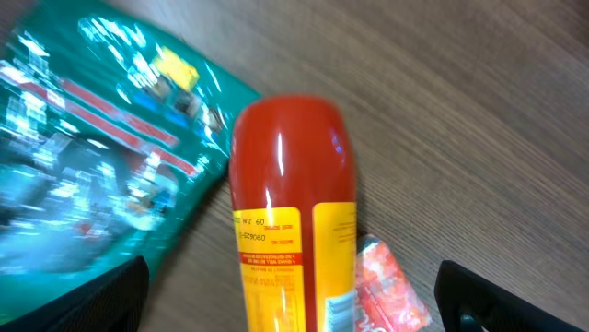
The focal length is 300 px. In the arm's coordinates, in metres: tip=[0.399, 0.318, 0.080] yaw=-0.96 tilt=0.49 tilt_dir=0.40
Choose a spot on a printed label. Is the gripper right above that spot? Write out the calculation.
Printed label: at (267, 226)
Spot straight below the gripper: (284, 255)
Error right in the image ≈ -0.006 m
Error up in the image ≈ 0.012 m
Image right, in the arm's axes = (cos(yaw), sin(yaw)) = (cos(-0.96), sin(-0.96)) = (0.574, -0.819)
Image up, in the arm's axes = (-sin(yaw), cos(yaw)) = (0.819, 0.574)
Move = error right · image right + error up · image up = -0.006 · (0.574, -0.819) + 0.012 · (0.819, 0.574) = (0.006, 0.012) m
New position = tip + move = (0.399, 0.318) + (0.006, 0.012) = (0.405, 0.330) m
Length of the move = √(0.006² + 0.012²) = 0.013 m
Lined up (within 0.02 m)? 0.013 < 0.02, so yes
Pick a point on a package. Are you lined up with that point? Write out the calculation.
Package: at (121, 106)
Spot straight below the gripper: (284, 255)
Error right in the image ≈ -0.086 m
Error up in the image ≈ 0.070 m
Image right, in the arm's axes = (cos(yaw), sin(yaw)) = (cos(-0.96), sin(-0.96)) = (0.574, -0.819)
Image up, in the arm's axes = (-sin(yaw), cos(yaw)) = (0.819, 0.574)
Move = error right · image right + error up · image up = -0.086 · (0.574, -0.819) + 0.070 · (0.819, 0.574) = (0.008, 0.111) m
New position = tip + move = (0.399, 0.318) + (0.008, 0.111) = (0.407, 0.429) m
Length of the move = √(0.008² + 0.111²) = 0.111 m
Lined up (within 0.02 m)? 0.111 ≥ 0.02, so no
